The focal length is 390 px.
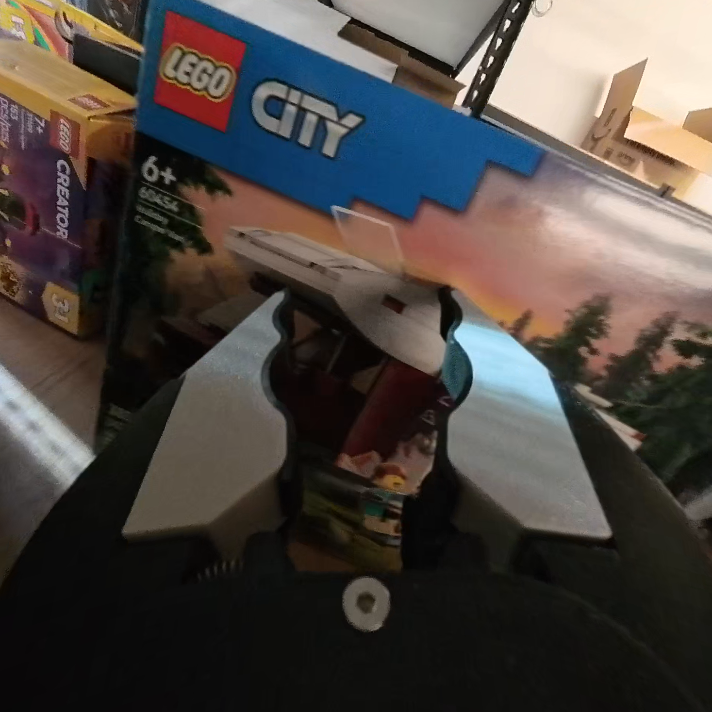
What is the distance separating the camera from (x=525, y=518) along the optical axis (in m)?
0.063

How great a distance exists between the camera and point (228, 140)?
0.427 feet

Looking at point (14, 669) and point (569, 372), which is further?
point (569, 372)

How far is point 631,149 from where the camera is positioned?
7.182 ft

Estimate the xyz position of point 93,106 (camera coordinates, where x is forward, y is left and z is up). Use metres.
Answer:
(0.221, 0.150, 0.144)

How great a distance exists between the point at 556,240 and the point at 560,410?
0.076 meters

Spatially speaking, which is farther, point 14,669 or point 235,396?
point 235,396

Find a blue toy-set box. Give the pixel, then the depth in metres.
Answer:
[357, 148], 0.125 metres

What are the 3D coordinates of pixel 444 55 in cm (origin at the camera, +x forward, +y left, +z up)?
(151.1, -36.4, 123.6)

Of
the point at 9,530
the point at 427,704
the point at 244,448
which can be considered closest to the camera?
the point at 427,704

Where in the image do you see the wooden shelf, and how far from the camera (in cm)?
(19, 375), 25.1 cm

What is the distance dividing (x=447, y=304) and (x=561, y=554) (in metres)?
0.079

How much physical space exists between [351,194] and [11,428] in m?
0.226

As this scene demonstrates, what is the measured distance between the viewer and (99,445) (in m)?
0.214

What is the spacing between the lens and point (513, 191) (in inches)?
4.91

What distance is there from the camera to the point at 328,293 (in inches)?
5.88

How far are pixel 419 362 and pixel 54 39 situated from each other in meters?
0.440

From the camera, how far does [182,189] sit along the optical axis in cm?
14.1

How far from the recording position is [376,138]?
0.123 metres
